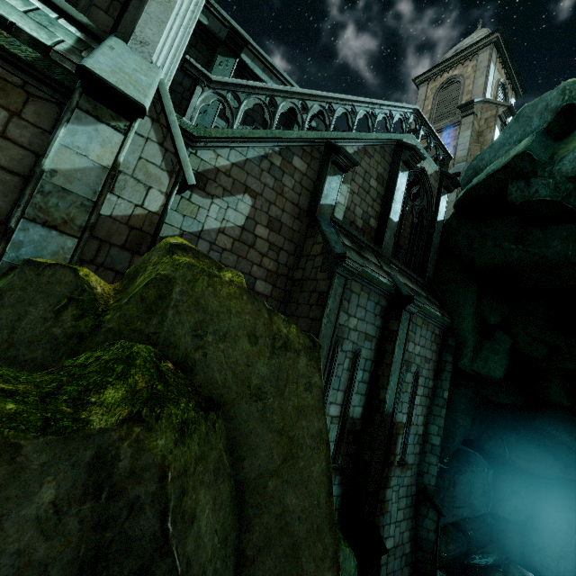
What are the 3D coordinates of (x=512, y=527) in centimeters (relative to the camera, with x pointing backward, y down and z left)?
(-1416, 1179, -1104)

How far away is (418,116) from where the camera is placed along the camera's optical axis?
11773 millimetres

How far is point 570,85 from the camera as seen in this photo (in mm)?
7320

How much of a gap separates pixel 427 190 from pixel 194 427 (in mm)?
13445

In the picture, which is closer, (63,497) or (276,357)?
(63,497)

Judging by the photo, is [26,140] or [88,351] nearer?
[88,351]

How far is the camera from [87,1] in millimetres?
4398

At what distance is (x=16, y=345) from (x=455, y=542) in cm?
1982

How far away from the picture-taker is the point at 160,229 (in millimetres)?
5145

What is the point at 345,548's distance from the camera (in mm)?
3914

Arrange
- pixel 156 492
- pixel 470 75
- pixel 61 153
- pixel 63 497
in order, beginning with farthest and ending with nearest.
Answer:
pixel 470 75 > pixel 61 153 > pixel 156 492 > pixel 63 497

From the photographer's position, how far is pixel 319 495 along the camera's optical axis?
7.84 ft

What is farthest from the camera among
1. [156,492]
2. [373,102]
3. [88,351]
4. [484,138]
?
[484,138]

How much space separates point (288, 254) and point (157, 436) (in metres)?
6.65

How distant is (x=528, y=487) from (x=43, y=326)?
20270mm

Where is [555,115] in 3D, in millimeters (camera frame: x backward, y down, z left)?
(-7605, -4551, -7071)

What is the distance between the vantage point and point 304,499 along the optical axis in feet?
7.50

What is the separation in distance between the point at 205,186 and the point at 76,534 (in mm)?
6214

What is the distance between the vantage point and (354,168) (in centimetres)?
950

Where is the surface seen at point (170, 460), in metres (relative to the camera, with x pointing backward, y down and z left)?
(-1.43, 0.86, 0.58)

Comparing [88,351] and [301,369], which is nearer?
[88,351]

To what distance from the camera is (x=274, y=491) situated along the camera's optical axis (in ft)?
7.08

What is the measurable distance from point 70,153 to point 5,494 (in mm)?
3870
